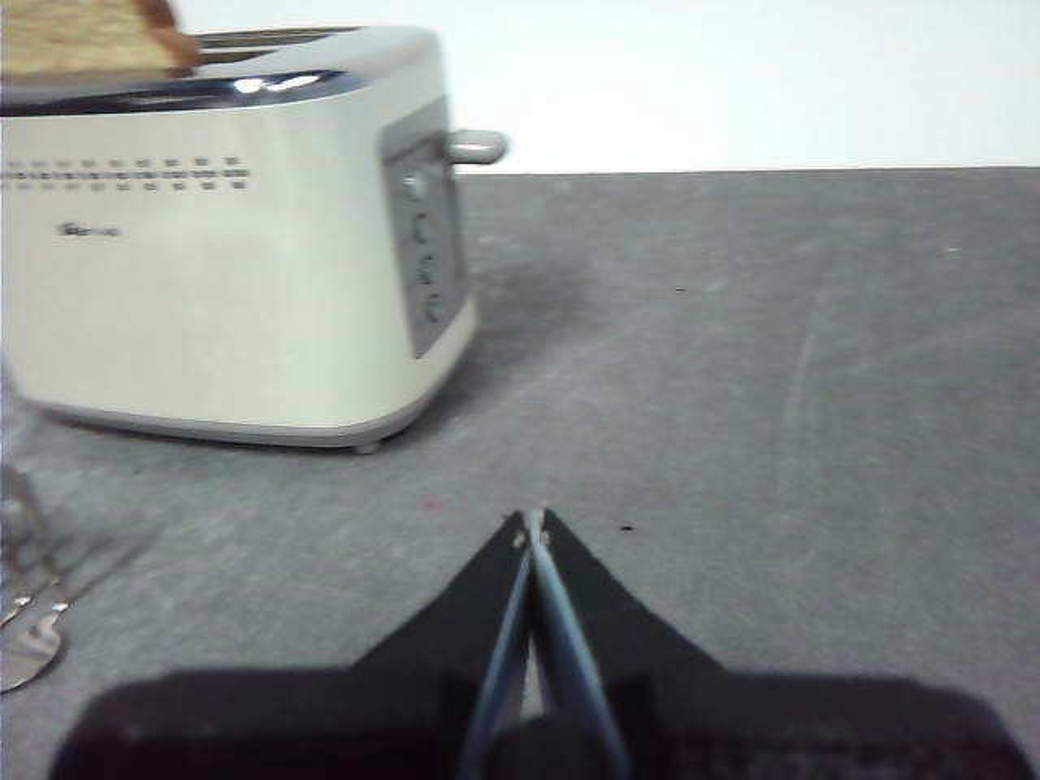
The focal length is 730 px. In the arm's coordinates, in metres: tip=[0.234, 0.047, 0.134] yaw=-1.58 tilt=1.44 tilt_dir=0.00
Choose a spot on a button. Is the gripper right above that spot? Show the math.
Button: pixel (475, 147)
Where the gripper would land: below the picture
Gap right in the picture ≈ -0.028 m
Gap up in the picture ≈ 0.270 m
Picture right, in the arm's axes = (cos(yaw), sin(yaw)) = (cos(-1.58), sin(-1.58)) = (-0.009, -1.000)
Picture up, in the arm's axes = (-sin(yaw), cos(yaw)) = (1.000, -0.009)
Move = gap right × picture right + gap up × picture up = -0.028 × (-0.009, -1.000) + 0.270 × (1.000, -0.009) = (0.270, 0.026) m
New position = tip + move = (0.234, 0.047) + (0.270, 0.026) = (0.504, 0.073) m
Distance to move = √(0.270² + 0.026²) = 0.271 m
Lined up (within 0.02 m)? 0.271 ≥ 0.02, so no
